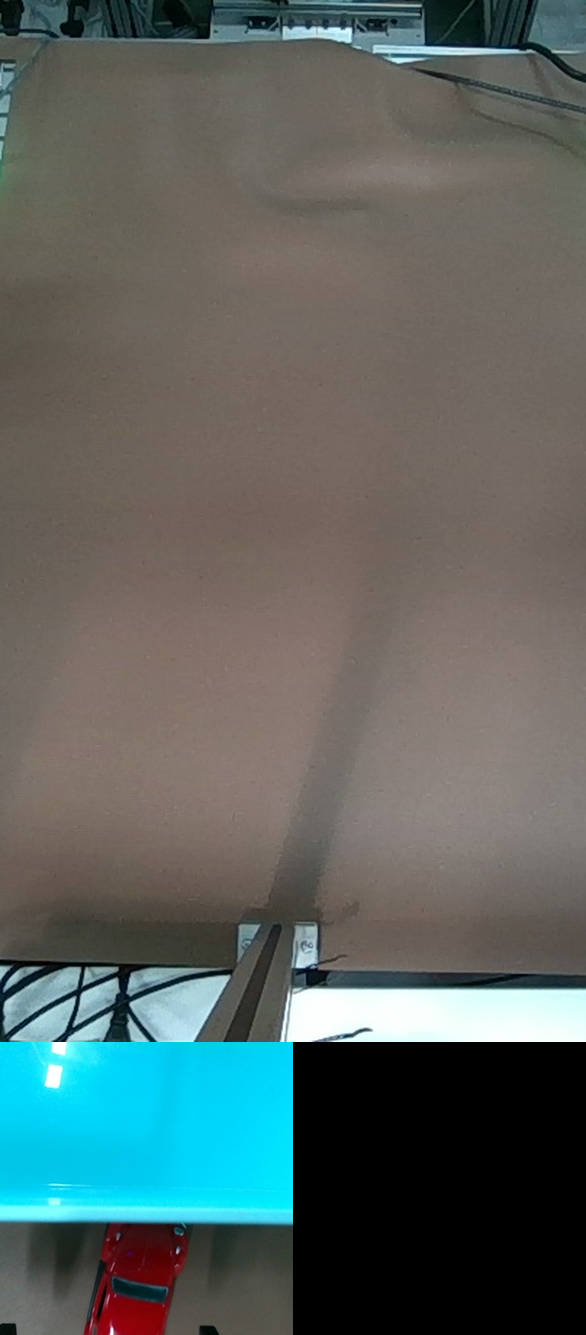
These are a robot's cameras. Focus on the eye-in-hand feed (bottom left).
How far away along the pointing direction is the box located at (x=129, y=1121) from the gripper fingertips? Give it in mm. ~20 mm
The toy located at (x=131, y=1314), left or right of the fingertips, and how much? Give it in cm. 1.1 cm to the right
